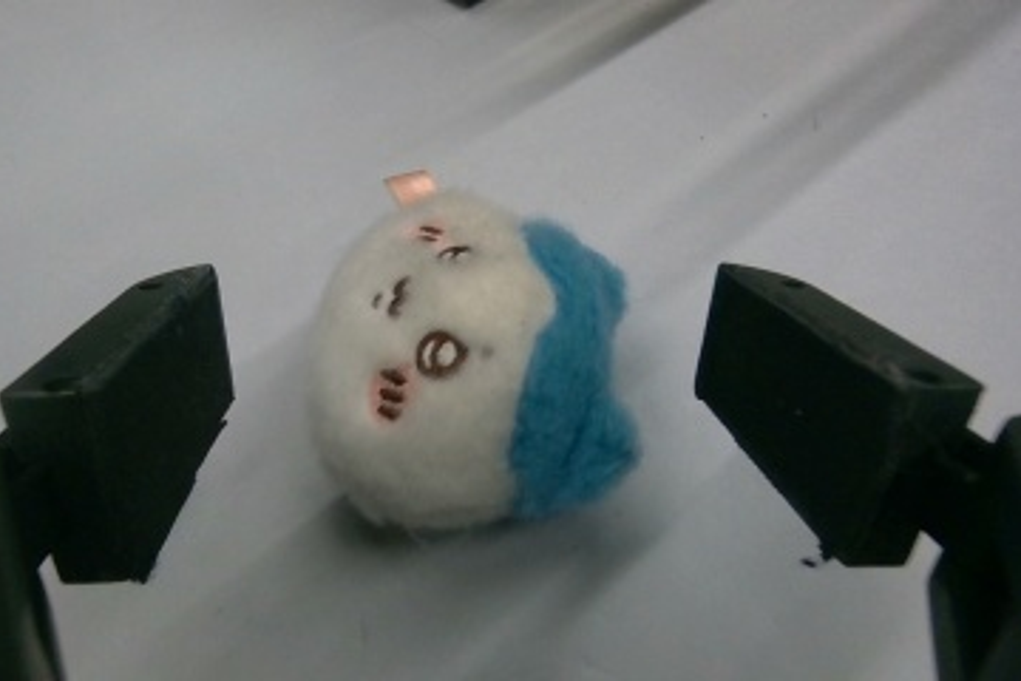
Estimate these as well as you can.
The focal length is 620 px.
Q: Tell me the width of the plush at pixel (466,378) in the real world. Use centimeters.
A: roughly 5.0 cm
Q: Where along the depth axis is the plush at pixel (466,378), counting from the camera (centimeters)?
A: roughly 9.4 cm
